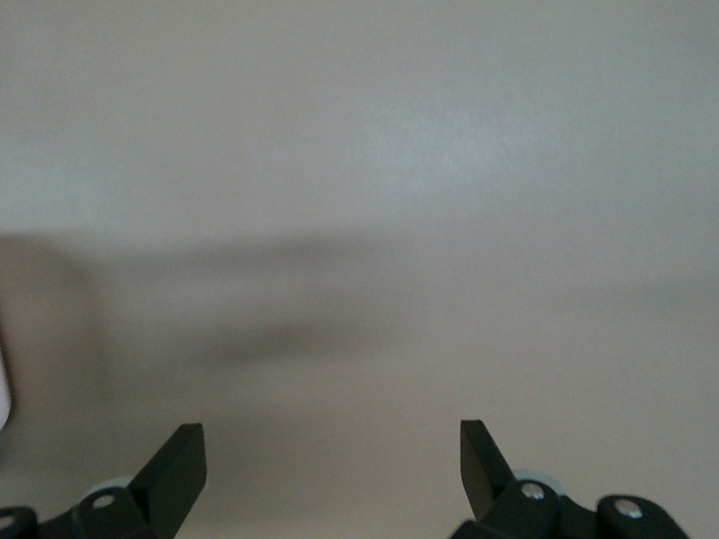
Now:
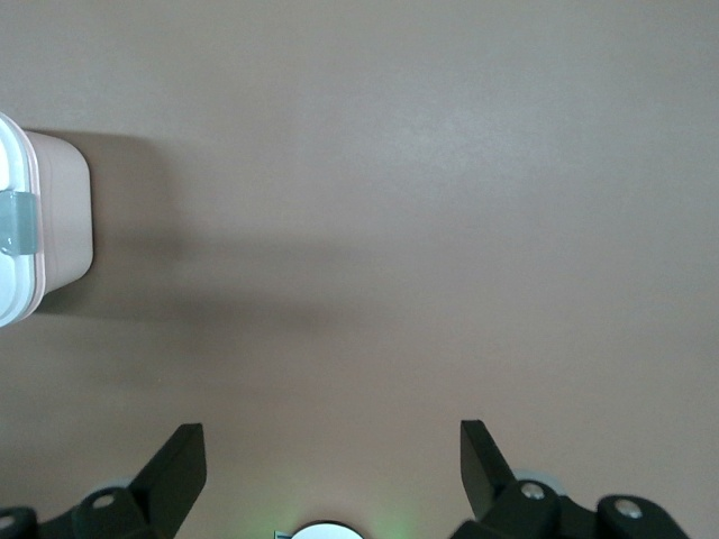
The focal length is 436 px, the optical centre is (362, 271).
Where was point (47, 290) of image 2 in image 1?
out of view
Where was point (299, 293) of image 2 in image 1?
[284, 411]
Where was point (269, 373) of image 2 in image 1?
[262, 516]
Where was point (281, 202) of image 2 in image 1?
[240, 300]
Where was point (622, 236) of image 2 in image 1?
[699, 272]
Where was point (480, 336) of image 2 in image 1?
[529, 429]
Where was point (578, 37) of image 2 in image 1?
[599, 22]
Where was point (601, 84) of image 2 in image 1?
[640, 79]
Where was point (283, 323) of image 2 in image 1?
[270, 452]
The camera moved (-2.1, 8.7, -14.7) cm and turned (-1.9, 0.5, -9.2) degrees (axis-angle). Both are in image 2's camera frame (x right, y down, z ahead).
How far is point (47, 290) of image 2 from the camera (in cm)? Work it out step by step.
Same point in image 1: out of view, so can't triangulate
Depth by eye ≈ 51.3 cm
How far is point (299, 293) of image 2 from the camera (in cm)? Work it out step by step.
Same point in image 1: (284, 411)
Lens distortion: small
With the camera's turn undone = (284, 411) rotated by (1.9, -0.5, 9.2) degrees = (261, 381)
Disparity in y = 381 - 293 = 88 px
Pixels from centre = 381 - 271 = 110 px
Depth = (focal length × move down - pixels from centre × move ahead) / disparity = (436 × 8.7 - 110 × (-14.7)) / 88 = (3793.2 - (-1617)) / 88 = 5410.2 / 88 = 61.5 cm
